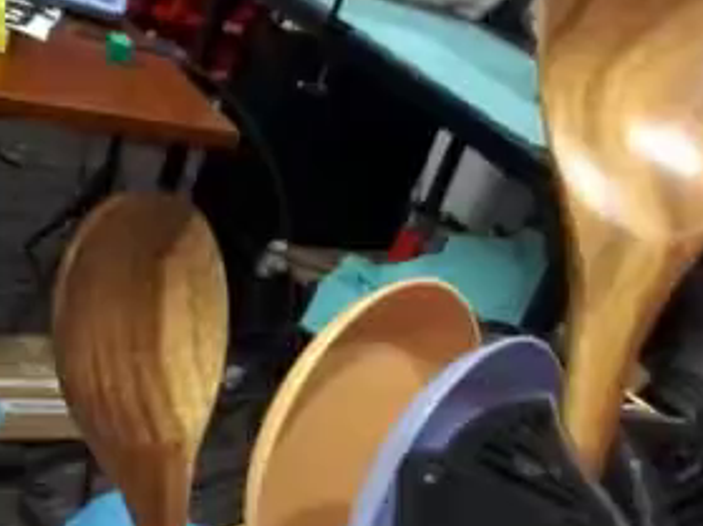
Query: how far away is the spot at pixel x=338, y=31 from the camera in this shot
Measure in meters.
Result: 1.56
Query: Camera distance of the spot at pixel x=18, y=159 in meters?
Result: 2.72
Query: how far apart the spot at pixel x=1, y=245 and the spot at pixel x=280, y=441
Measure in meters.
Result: 2.04
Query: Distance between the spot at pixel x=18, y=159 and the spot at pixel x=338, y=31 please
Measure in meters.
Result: 1.49
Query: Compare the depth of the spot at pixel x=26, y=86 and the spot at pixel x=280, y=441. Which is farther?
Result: spot at pixel x=26, y=86
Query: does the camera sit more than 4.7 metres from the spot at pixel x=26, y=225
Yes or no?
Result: no
